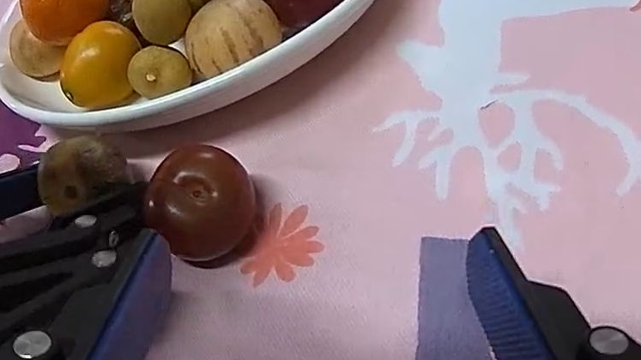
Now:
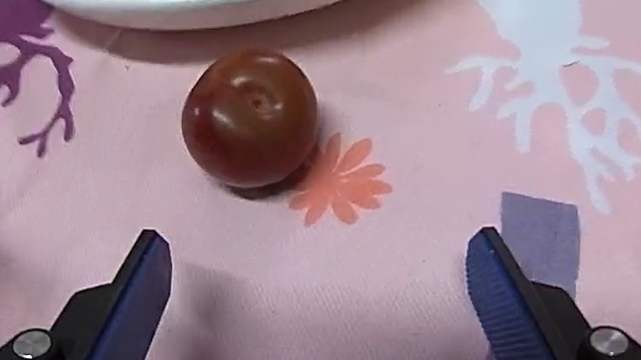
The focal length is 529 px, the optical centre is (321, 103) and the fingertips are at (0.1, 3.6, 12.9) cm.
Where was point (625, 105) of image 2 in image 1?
[542, 135]
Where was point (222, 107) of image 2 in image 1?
[170, 200]
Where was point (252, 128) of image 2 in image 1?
[195, 215]
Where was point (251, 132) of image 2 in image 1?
[195, 218]
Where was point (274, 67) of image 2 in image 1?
[210, 160]
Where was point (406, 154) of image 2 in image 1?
[337, 214]
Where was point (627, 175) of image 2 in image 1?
[542, 205]
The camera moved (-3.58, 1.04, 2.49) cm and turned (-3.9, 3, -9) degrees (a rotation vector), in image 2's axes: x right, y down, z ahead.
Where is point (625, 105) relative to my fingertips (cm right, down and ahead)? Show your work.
Match in image 1: (542, 135)
Lens distortion: too large to triangulate
Estimated depth ≈ 16.1 cm
Right of the camera ≈ 10.5 cm
Down from the camera ≈ 0.1 cm
From the fingertips = (right, down, depth) − fingertips = (10.5, 0.1, 16.1) − (0.1, 3.6, 12.9) = (10.4, -3.5, 3.2) cm
Between the fingers? no
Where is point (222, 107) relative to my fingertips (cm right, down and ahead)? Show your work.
Match in image 1: (170, 200)
Lens distortion: too large to triangulate
Estimated depth ≈ 14.1 cm
Right of the camera = (x − centre x) × depth ÷ focal length = (222 − 321) × 14.1 ÷ 529 = -2.6 cm
Down from the camera = (y − centre y) × depth ÷ focal length = (107 − 103) × 14.1 ÷ 529 = 0.1 cm
From the fingertips = (right, down, depth) − fingertips = (-2.6, 0.1, 14.1) − (0.1, 3.6, 12.9) = (-2.7, -3.5, 1.2) cm
Between the fingers? no
